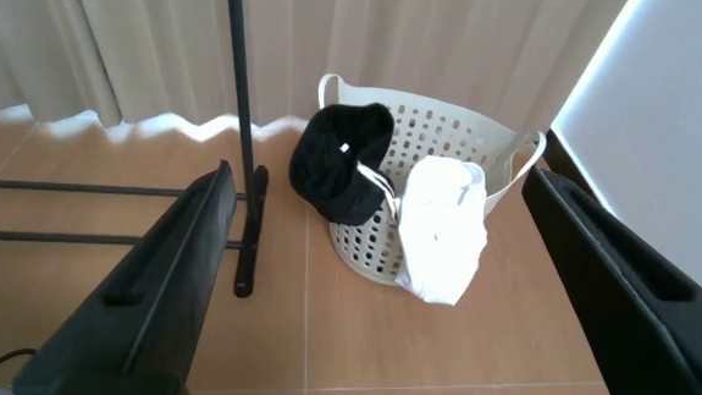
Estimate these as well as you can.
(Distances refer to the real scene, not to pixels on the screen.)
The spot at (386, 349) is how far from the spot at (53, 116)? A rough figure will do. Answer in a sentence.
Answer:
The segment joining the spot at (53, 116) and the spot at (386, 349) has a length of 118 cm.
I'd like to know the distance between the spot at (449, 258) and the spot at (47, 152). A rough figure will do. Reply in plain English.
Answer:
Straight-line distance, the spot at (449, 258) to the spot at (47, 152): 117 cm.
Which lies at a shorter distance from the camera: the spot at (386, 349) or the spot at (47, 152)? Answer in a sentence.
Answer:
Of the spot at (386, 349) and the spot at (47, 152), the one in front from the camera's view is the spot at (386, 349).
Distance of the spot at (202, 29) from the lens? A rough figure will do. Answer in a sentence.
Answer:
The spot at (202, 29) has a depth from the camera of 109 cm.
